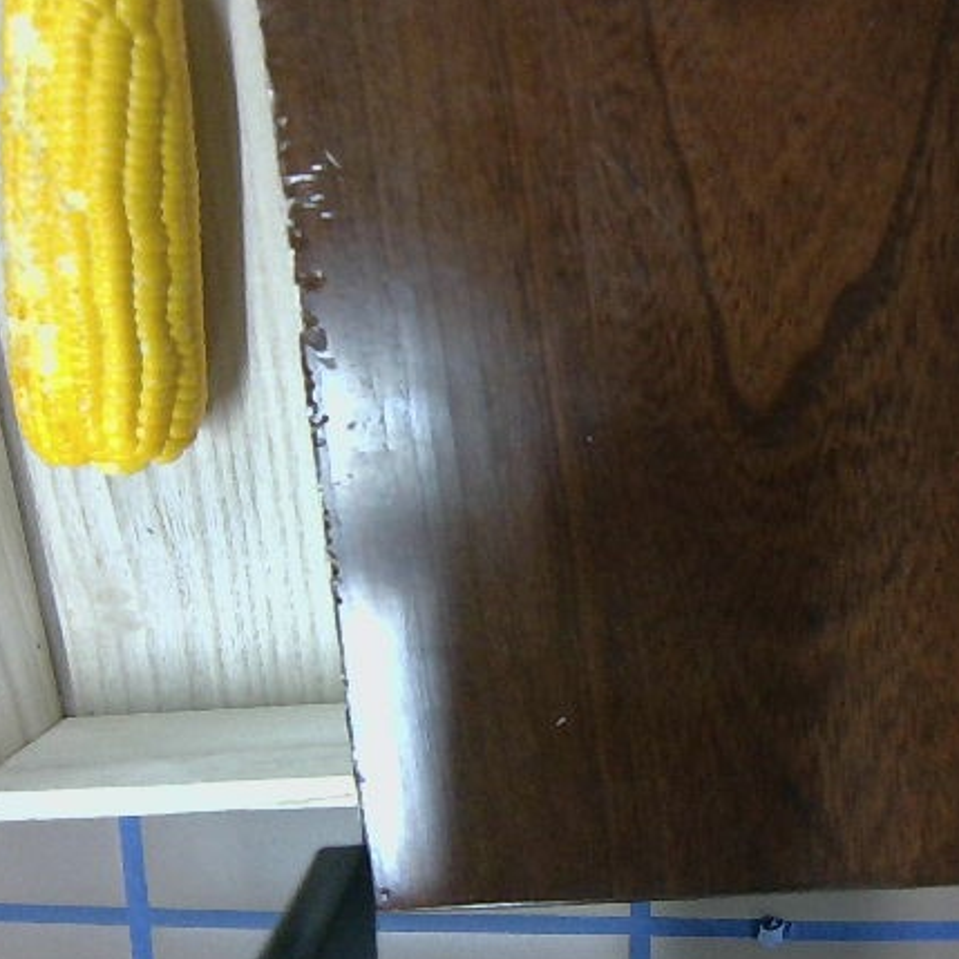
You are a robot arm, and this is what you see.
how should u move the fingers to reach the corn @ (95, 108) (side, height, depth)
In centimeters, please.

14.2 cm left; 14.3 cm up; 11.9 cm forward

